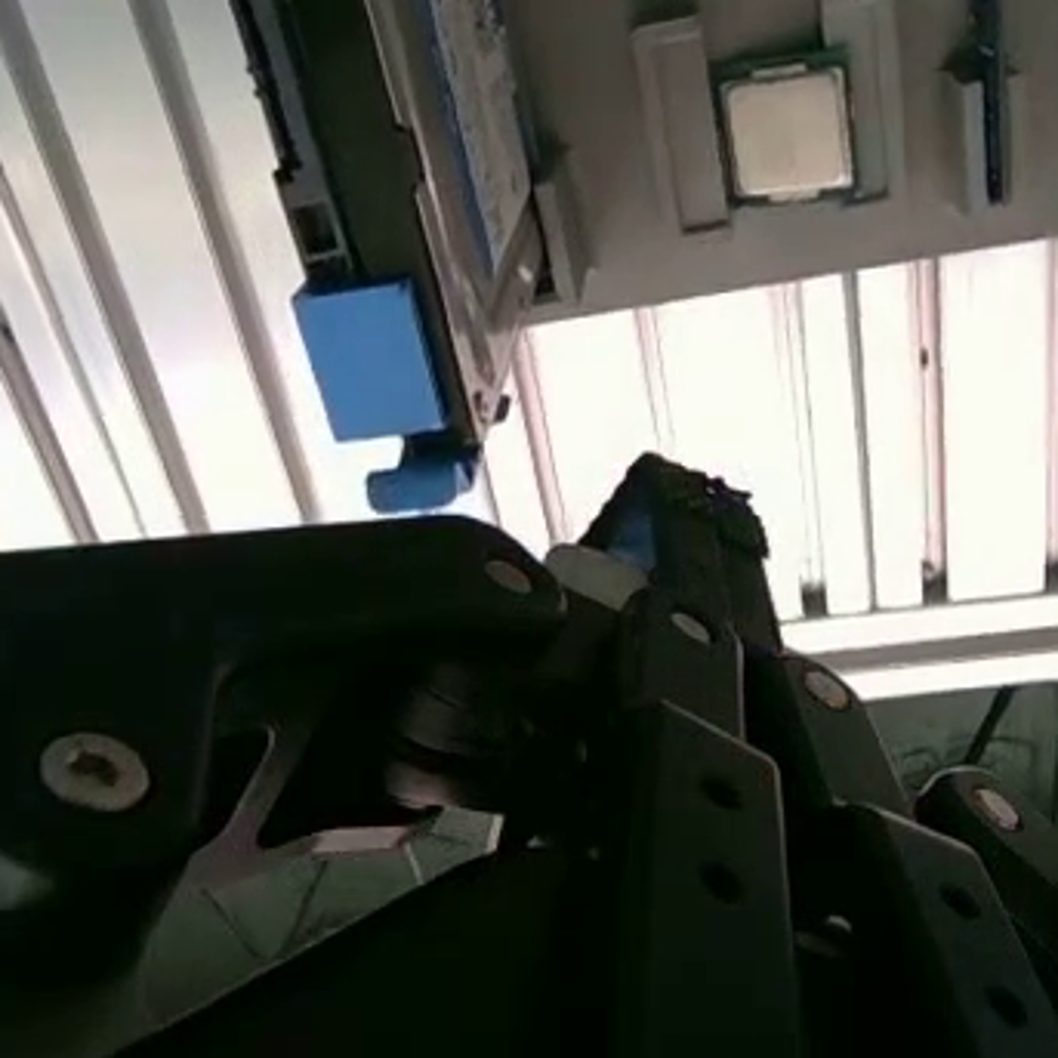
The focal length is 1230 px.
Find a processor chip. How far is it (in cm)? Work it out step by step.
Location: (788, 134)
Opposite edges: (780, 68), (797, 200)
Size in pixels = sqrt((797 - 780)^2 + (200 - 68)^2) = 133 px
Physical size: about 3.3 cm
Distance from the camera = focal length * physical size / size in pixels = 1230 * 3.3 / 133 = 30.5 cm
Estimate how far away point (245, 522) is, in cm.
41.8
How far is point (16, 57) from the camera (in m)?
0.336
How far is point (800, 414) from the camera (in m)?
0.382
